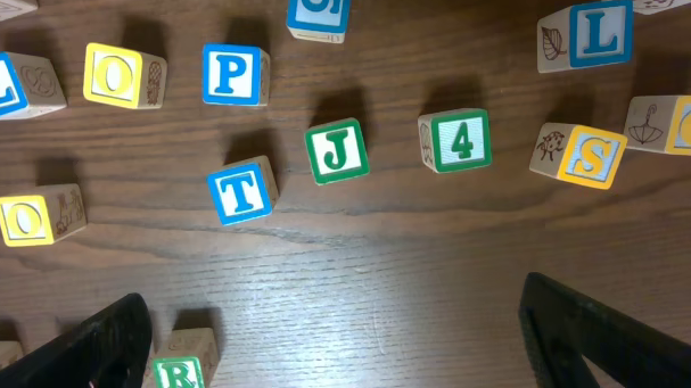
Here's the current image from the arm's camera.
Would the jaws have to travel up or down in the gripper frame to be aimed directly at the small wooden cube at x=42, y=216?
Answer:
down
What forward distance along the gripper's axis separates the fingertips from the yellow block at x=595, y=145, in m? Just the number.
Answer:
0.111
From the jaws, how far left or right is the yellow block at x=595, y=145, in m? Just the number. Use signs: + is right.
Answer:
0.142
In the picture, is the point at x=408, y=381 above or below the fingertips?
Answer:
Below.
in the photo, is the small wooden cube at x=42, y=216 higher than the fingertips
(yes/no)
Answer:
Yes.
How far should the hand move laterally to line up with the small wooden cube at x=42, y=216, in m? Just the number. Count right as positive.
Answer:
-0.161
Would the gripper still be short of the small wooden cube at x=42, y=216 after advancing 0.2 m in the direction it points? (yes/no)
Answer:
No.
